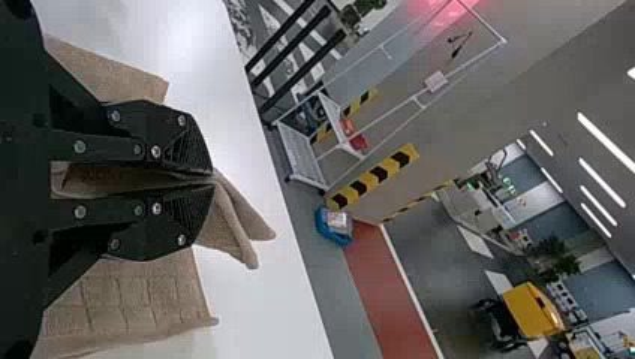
The point at [396, 145] is at a depth of 2.33 m.
The camera sees the point at [313, 222] at a depth of 2.32 m.
The point at [556, 293] is at a depth of 11.60 m.
distance from the point at [327, 145] to the point at [556, 293] is roughly 13.01 m
The camera sees the point at [327, 145] at a depth of 2.71 m.
The point at [318, 202] appears at a camera distance of 2.53 m.
The distance of the point at [396, 145] from the point at [313, 222] is about 0.80 m.
